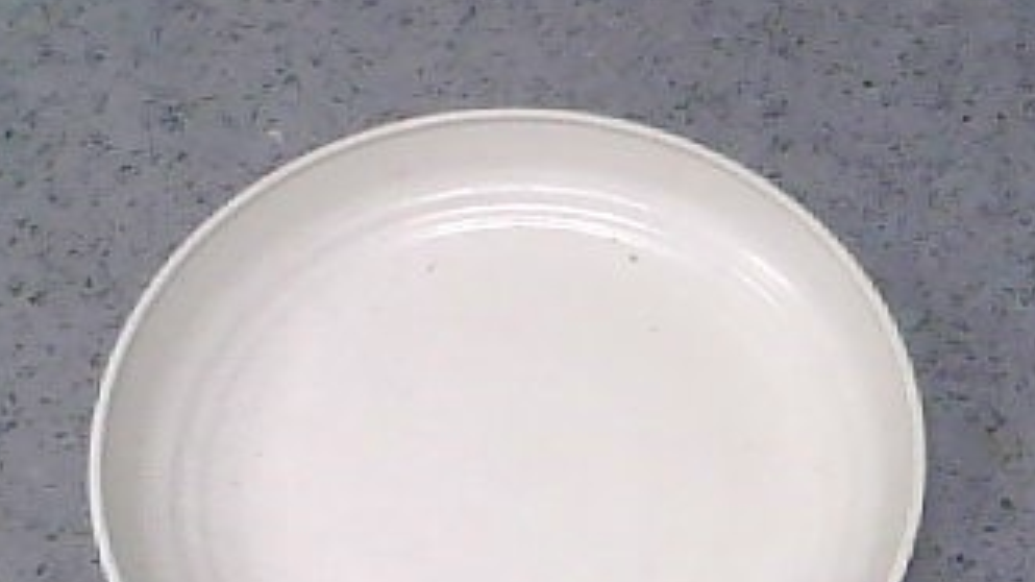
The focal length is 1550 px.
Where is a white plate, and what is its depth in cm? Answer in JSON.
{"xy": [508, 442], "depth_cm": 39.2}
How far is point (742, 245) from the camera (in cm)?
41.4
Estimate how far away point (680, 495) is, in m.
0.39
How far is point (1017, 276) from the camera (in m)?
0.44
